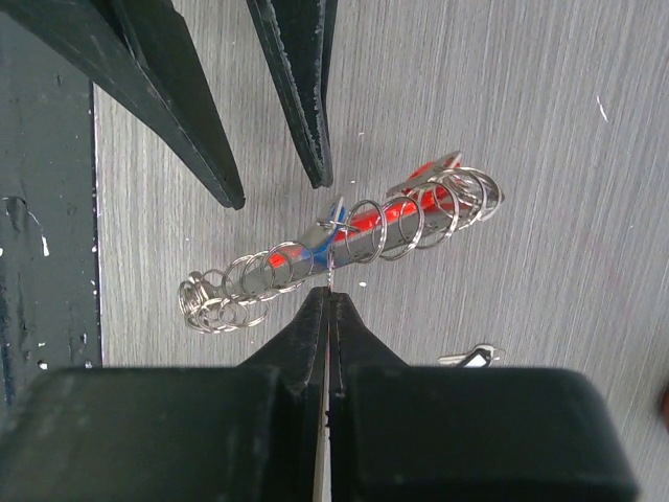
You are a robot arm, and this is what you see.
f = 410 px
| camera proximity the surface at 315,314 vs the surface at 615,268 | the surface at 315,314 |
| the surface at 95,250 z distance from camera | 10.8 inches |
| the surface at 628,88 depth estimate | 12.9 inches |
| farther object (the surface at 271,194 | the surface at 516,328) | the surface at 516,328 |
| the surface at 33,342 depth (from camera) | 11.0 inches |
